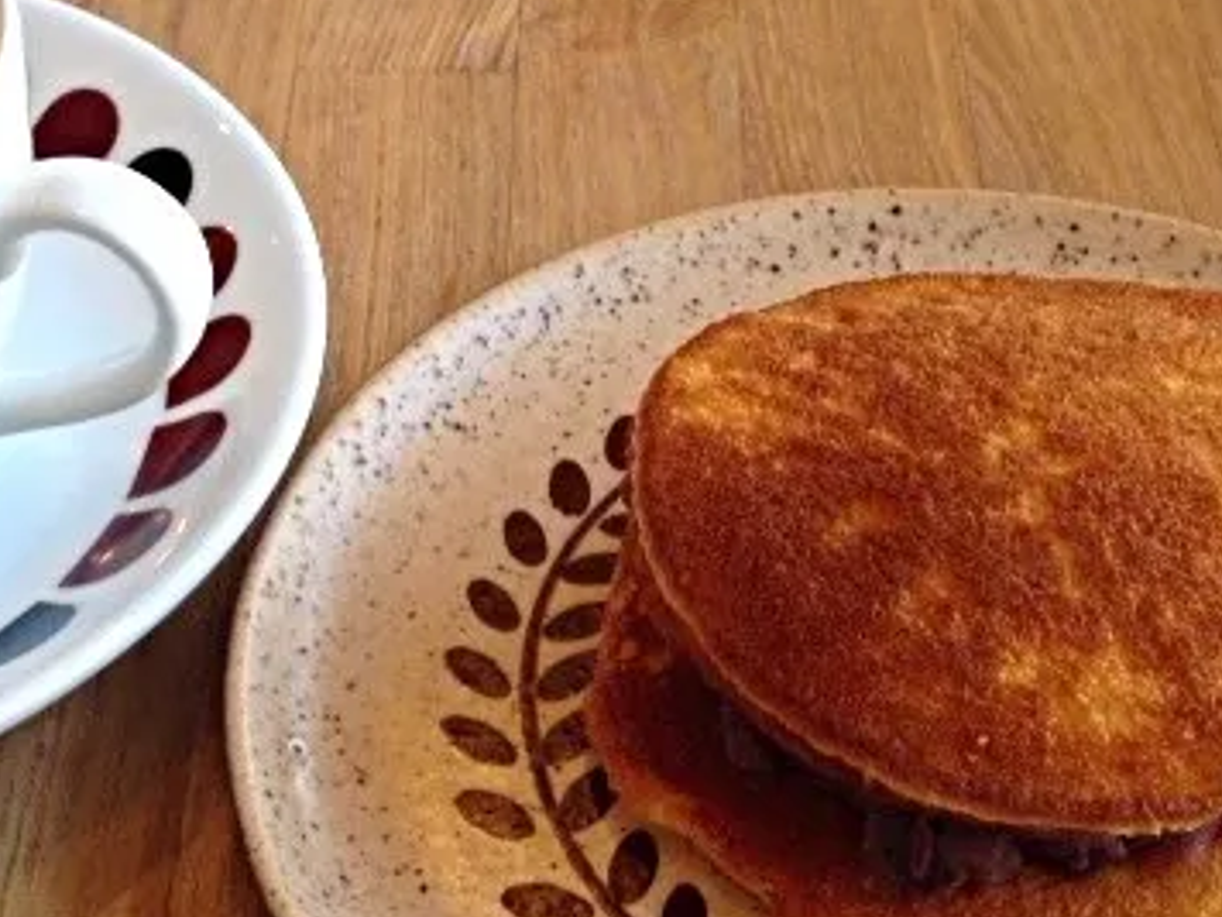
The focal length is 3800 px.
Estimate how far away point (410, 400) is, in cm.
53.5
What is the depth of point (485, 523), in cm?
52.3
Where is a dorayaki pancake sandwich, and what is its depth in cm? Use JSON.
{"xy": [1031, 626], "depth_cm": 45.8}
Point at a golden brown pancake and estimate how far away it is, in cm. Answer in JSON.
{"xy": [1034, 908], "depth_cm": 46.0}
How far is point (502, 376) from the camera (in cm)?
54.2
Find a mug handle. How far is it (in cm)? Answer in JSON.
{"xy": [128, 242], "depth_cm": 48.7}
